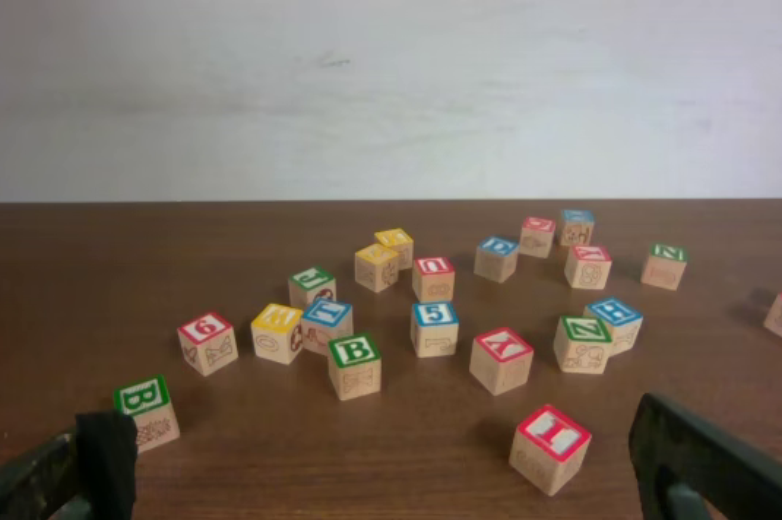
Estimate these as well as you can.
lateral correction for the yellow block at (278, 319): left
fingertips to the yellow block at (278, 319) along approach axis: 231 mm
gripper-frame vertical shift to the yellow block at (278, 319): down: 122 mm
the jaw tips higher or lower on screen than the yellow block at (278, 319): lower
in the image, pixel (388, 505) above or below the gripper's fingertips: below
